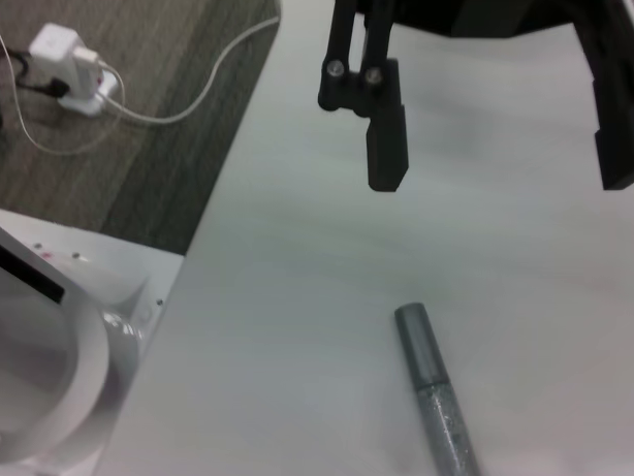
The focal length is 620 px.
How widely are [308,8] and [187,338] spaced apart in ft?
0.595

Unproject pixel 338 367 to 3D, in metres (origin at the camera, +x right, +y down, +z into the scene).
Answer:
(0.008, 0.051, 0.248)

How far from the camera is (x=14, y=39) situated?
1.555 metres

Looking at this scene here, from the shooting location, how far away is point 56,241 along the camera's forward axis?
3.093 feet

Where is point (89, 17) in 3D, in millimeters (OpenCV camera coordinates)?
(-564, -549, 1574)

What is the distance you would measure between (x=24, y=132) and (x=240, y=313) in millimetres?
1377

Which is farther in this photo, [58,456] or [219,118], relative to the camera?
[219,118]

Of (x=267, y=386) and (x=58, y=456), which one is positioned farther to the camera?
(x=58, y=456)

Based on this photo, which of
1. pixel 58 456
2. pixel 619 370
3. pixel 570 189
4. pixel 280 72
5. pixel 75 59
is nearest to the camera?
pixel 619 370

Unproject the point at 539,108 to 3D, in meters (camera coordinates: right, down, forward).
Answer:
(0.103, -0.060, 0.289)

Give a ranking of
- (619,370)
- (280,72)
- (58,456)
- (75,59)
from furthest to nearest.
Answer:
(75,59), (58,456), (280,72), (619,370)

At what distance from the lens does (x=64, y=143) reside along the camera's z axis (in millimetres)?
1434

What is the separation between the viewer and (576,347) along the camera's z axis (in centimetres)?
24.3

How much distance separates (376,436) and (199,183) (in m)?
1.169

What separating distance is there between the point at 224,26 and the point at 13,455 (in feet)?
3.596

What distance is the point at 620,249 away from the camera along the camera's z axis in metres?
0.258

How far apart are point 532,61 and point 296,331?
0.173 m

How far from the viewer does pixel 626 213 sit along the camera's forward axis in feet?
0.868

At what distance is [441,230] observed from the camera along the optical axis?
0.268 m

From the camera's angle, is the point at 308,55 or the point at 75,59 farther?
the point at 75,59

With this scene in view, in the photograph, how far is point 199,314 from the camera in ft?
0.860

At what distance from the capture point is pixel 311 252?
269mm

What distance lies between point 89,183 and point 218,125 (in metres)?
0.307
